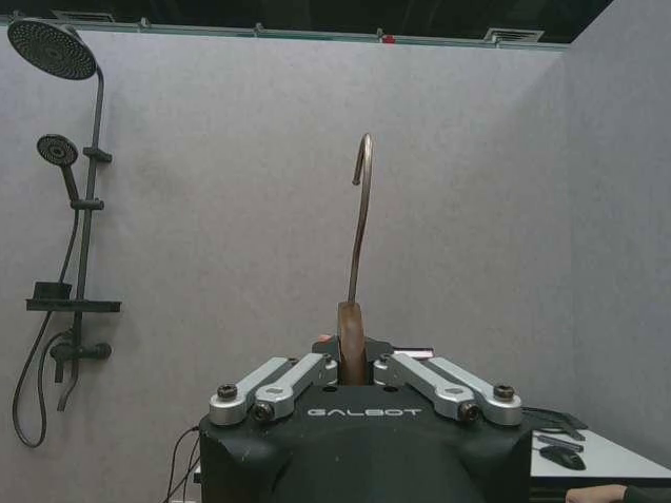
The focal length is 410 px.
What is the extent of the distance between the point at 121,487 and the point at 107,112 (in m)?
1.377

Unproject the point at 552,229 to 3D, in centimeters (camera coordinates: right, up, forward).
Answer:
(82.8, 8.5, 157.7)

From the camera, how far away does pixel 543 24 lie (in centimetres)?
383.6

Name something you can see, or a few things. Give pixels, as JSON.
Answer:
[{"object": "wooden hanger", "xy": [352, 336]}]

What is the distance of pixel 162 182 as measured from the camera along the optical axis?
5.072 ft

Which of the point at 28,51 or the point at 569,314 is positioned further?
the point at 569,314

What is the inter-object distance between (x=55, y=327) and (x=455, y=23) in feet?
13.466

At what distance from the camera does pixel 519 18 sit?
11.832ft

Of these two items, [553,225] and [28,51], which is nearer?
[28,51]

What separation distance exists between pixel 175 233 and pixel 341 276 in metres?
0.639

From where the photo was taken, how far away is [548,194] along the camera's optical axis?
1593mm

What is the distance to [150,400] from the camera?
1.453 meters

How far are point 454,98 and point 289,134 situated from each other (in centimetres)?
66.5

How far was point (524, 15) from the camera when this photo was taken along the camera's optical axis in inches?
140.95

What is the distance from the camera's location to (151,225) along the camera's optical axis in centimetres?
152.7

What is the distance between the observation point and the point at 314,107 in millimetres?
1601

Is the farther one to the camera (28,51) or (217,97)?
(217,97)

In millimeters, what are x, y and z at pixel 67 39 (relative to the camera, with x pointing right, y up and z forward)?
(-767, 608, 1168)
